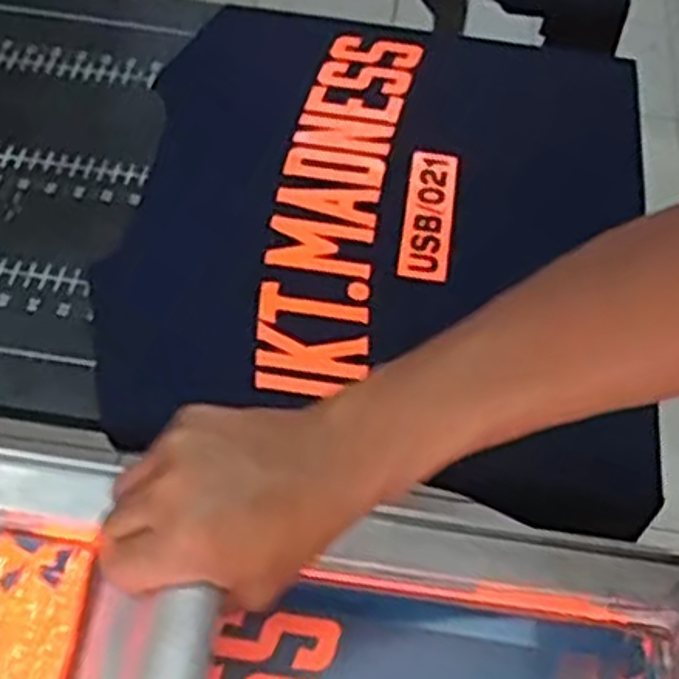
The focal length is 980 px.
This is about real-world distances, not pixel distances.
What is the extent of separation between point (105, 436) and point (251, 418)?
0.174 metres

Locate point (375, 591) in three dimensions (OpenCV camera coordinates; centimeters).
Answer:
(1.9, 13.6, 53.4)

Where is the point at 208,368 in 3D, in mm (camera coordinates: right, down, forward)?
(-81, 18, 607)

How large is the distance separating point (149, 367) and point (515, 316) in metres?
0.266

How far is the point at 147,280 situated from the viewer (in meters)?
0.645

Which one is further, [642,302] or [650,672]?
[650,672]

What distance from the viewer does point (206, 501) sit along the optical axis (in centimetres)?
41.4

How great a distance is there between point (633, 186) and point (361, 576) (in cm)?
39.6

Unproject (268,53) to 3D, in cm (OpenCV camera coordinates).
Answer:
(-5.6, -22.3, 76.1)

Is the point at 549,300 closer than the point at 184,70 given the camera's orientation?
Yes

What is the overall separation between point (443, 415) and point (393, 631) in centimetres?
14.8

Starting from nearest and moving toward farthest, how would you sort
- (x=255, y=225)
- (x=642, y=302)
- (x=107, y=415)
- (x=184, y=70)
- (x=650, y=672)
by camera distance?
(x=642, y=302)
(x=650, y=672)
(x=107, y=415)
(x=255, y=225)
(x=184, y=70)

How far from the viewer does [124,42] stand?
76.0cm

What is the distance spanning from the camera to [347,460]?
439mm

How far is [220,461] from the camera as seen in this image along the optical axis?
0.427m

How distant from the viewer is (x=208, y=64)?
0.752 m

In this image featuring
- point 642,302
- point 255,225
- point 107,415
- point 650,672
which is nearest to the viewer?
point 642,302

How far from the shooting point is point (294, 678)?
0.509 metres

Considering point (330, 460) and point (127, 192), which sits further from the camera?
point (127, 192)

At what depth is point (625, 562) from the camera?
0.528 metres

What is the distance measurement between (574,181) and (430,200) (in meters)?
0.123

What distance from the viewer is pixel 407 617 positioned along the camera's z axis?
53.2 cm

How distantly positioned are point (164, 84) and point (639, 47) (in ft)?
4.468
